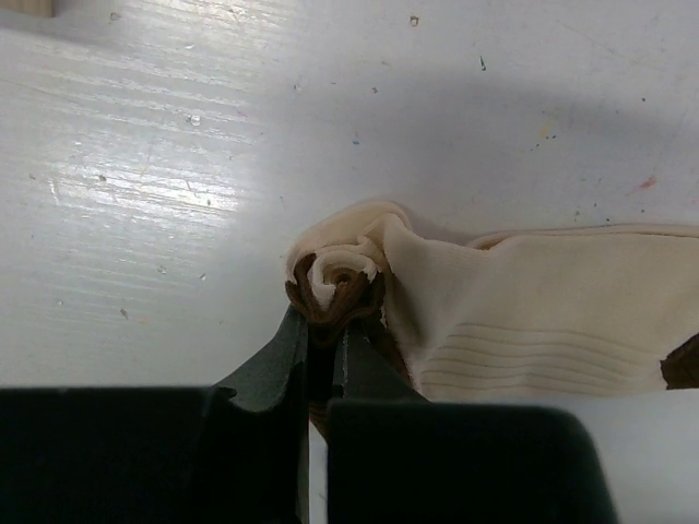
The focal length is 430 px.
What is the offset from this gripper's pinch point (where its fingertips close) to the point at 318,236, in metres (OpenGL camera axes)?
(-0.005, 0.028, -0.003)

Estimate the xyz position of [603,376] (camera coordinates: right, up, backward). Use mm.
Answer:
(115, -50, -190)

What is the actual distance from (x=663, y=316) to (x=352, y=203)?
0.142 metres

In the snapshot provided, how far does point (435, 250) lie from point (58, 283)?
13.7cm

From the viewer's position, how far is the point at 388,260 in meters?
0.151

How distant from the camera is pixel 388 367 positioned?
3.61 inches

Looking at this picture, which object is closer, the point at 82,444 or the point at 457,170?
the point at 82,444

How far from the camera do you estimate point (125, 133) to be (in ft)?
0.444

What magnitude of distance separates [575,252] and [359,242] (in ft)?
0.278

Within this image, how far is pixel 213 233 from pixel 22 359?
94 mm

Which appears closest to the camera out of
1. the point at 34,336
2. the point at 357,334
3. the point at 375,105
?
the point at 357,334

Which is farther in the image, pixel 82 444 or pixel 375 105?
pixel 375 105

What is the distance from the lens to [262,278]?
159 millimetres

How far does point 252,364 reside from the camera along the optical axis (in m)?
0.093

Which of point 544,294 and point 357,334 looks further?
point 544,294

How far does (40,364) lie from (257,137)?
125mm

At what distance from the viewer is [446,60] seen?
0.134 meters

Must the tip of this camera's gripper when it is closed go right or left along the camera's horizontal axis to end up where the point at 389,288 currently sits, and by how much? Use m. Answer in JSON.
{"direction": "right", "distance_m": 0.021}

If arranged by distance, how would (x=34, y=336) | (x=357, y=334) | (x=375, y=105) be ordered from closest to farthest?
(x=357, y=334) → (x=375, y=105) → (x=34, y=336)

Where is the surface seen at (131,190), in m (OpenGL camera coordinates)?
(-0.073, 0.025, -0.143)

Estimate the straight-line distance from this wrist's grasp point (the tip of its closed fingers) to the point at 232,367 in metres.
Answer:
0.054

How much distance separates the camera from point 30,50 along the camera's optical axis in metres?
0.124

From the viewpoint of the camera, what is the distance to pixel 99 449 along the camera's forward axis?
0.031 meters

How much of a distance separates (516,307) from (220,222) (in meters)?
0.120

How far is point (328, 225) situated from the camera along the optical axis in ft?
0.501

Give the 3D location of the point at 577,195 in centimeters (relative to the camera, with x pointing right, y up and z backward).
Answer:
(8.4, 2.5, -15.6)

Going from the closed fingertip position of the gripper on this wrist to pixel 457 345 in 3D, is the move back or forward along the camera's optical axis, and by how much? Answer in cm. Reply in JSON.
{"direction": "forward", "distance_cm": 2.6}
